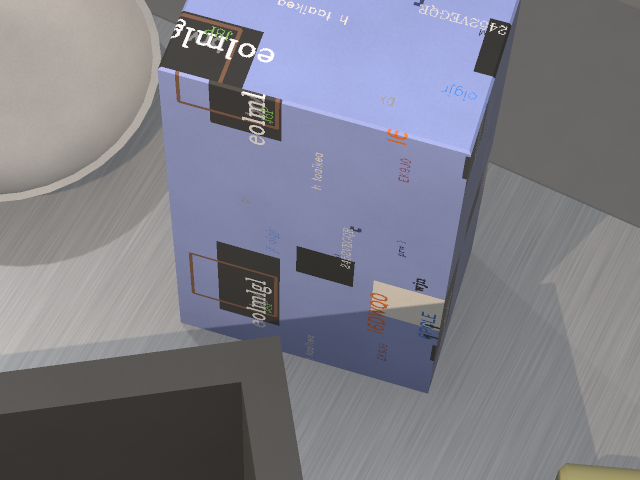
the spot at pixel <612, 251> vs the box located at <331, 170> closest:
the box located at <331, 170>
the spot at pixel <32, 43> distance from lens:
726 mm
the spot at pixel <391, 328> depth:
629 mm
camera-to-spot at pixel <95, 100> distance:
714 mm
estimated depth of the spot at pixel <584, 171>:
1569 mm
